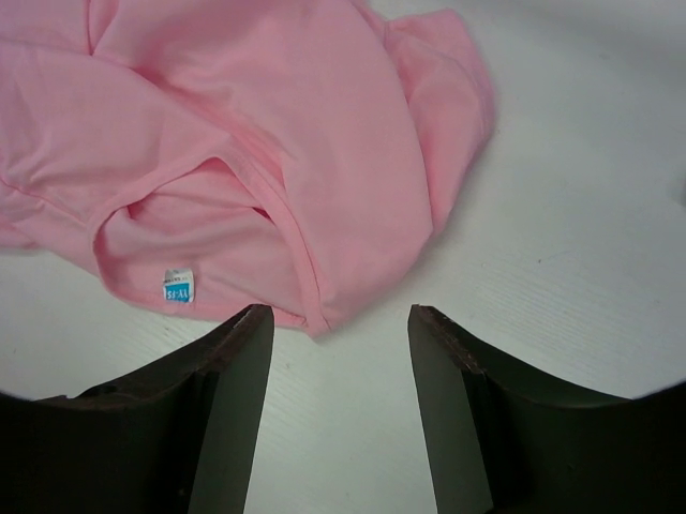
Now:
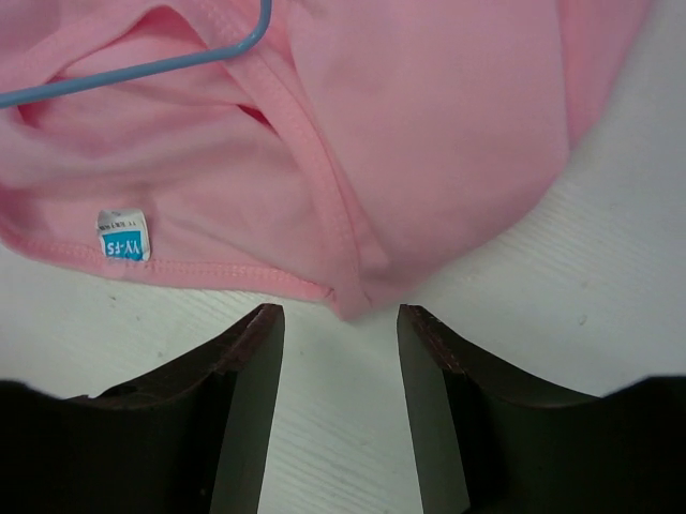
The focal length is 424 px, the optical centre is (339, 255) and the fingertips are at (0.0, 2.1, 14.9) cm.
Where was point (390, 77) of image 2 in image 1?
[334, 191]
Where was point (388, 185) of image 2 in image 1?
[334, 250]
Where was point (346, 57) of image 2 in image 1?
[311, 180]
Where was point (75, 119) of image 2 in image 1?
[158, 216]
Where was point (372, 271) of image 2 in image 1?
[326, 303]
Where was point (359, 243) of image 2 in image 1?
[319, 285]
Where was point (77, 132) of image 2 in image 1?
[159, 223]
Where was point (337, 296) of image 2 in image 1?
[308, 322]
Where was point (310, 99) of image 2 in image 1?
[291, 203]
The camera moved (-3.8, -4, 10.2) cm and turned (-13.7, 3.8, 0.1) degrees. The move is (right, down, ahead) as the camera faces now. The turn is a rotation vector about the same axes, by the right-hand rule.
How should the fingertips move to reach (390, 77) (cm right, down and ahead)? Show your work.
Match in image 1: (334, 191)
Lens distortion: small
Corrected for the turn = (334, 191) rotated by (13.7, -3.8, -0.1) degrees = (304, 81)
Disparity in x = 304 - 390 = -86 px
Pixels from centre = 304 - 339 = -35 px
Depth = (focal length · move right - pixels from centre · move ahead) / disparity = (424 · (-3.8) - (-35) · 10.2) / (-86) = (-1611.2 - (-357)) / (-86) = -1254.2 / (-86) = 14.6 cm
Right of the camera = (x - centre x) · depth / focal length = (390 - 339) · 14.6 / 424 = 1.8 cm
Down from the camera = (y - centre y) · depth / focal length = (77 - 255) · 14.6 / 424 = -6.1 cm
Offset = (right, down, depth) - fingertips = (1.8, -6.1, 14.6) - (0.0, 2.1, 14.9) = (1.8, -8.2, -0.3) cm
Is that point where the fingertips would close? no
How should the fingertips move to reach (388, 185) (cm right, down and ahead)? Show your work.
Match in image 1: (334, 250)
Lens distortion: small
Corrected for the turn = (334, 250) rotated by (13.7, -3.8, -0.1) degrees = (305, 146)
Disparity in x = 305 - 388 = -83 px
Pixels from centre = 305 - 339 = -34 px
Depth = (focal length · move right - pixels from centre · move ahead) / disparity = (424 · (-3.8) - (-34) · 10.2) / (-83) = (-1611.2 - (-346.8)) / (-83) = -1264.4 / (-83) = 15.2 cm
Right of the camera = (x - centre x) · depth / focal length = (388 - 339) · 15.2 / 424 = 1.8 cm
Down from the camera = (y - centre y) · depth / focal length = (185 - 255) · 15.2 / 424 = -2.5 cm
Offset = (right, down, depth) - fingertips = (1.8, -2.5, 15.2) - (0.0, 2.1, 14.9) = (1.8, -4.6, 0.3) cm
Is that point where the fingertips would close? no
